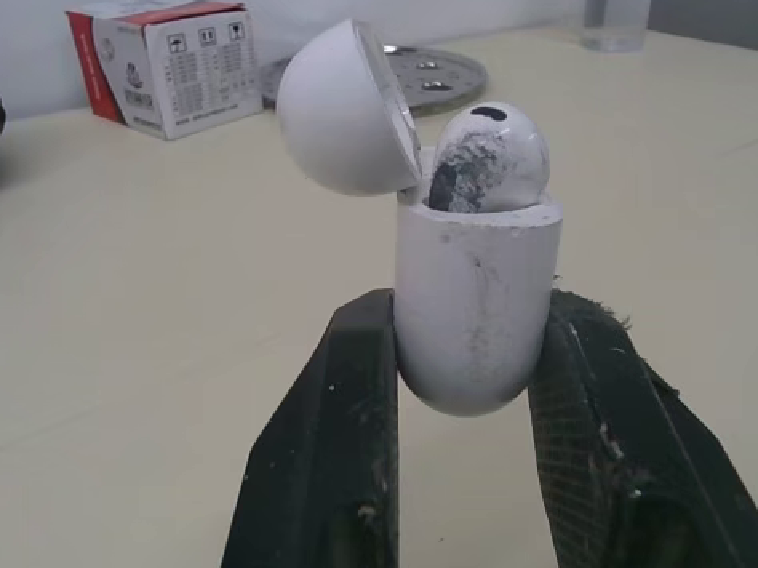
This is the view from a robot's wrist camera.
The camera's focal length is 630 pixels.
How wide do my fingers need to spread to hold the lid at pixel (343, 111)? Roughly is fine. ~15 mm
How far from the camera would you say the lid at pixel (343, 111) is? Roughly is fine. ~72 mm
